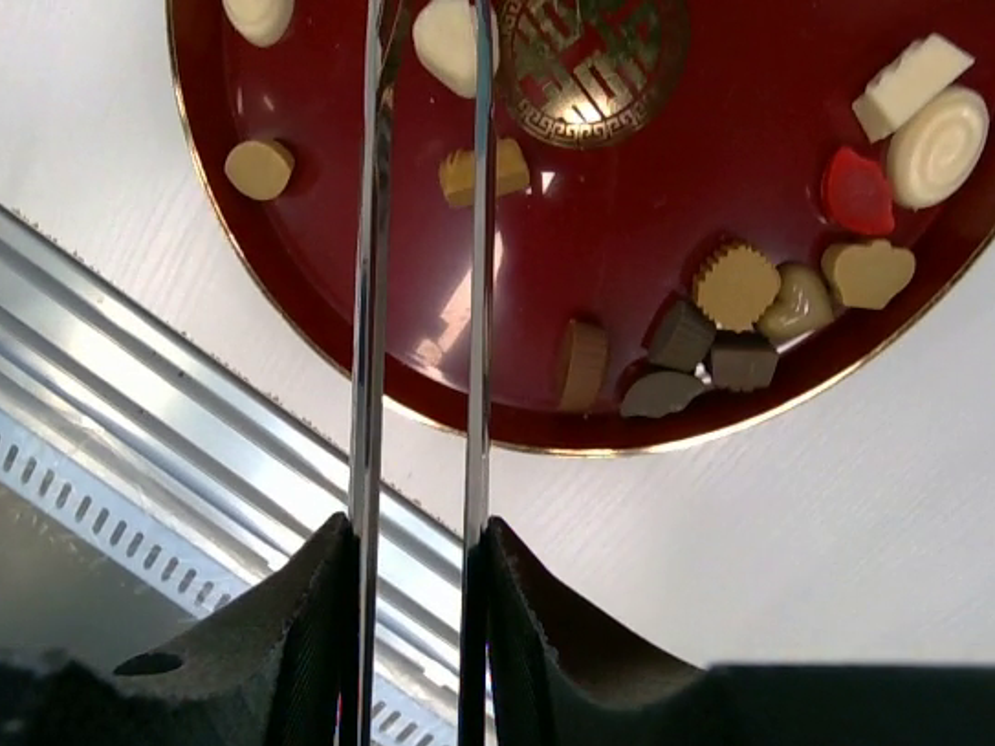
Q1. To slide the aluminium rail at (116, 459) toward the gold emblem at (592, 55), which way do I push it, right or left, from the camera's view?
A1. right

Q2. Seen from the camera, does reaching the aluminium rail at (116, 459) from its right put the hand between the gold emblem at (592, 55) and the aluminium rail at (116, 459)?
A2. yes

